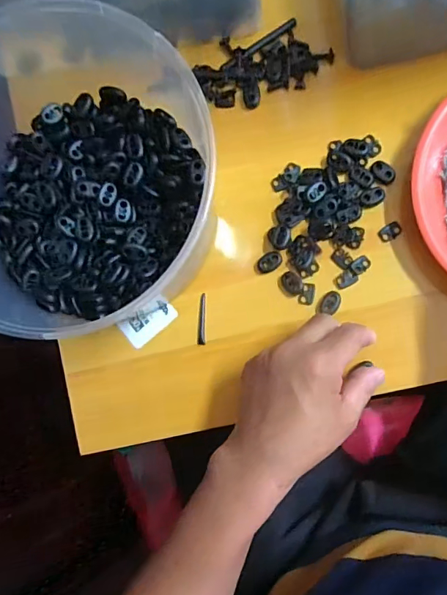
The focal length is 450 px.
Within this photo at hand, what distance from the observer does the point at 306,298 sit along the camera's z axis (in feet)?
1.244

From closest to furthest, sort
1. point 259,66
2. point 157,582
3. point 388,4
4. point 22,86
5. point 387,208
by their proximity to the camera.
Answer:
point 157,582 < point 388,4 < point 387,208 < point 259,66 < point 22,86

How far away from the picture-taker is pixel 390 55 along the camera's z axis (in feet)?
1.245

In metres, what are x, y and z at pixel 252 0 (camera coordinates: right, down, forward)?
(0.029, -0.240, 0.415)

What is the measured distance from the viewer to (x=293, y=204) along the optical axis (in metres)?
0.384

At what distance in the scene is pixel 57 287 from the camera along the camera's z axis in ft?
1.299

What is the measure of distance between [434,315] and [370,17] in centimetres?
22.1

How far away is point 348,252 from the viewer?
1.235 feet

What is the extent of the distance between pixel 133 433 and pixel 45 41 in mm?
360

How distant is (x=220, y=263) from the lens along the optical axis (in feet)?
1.311

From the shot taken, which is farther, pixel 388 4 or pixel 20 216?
pixel 20 216

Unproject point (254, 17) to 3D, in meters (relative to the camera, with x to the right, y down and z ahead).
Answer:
(0.031, -0.231, 0.422)

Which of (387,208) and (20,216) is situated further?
(20,216)

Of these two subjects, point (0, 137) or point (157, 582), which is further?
point (0, 137)

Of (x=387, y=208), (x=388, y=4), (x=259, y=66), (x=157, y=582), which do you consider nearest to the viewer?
(x=157, y=582)

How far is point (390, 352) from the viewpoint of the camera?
1.168 feet

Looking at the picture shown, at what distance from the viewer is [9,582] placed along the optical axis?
48.5cm

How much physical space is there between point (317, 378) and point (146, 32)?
25.6cm

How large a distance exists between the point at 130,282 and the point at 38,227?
0.320ft

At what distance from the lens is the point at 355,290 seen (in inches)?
14.53

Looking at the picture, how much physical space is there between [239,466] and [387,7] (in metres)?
0.335

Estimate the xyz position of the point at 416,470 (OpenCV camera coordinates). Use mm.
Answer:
(192, 173, 401)

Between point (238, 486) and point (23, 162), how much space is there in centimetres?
32.8
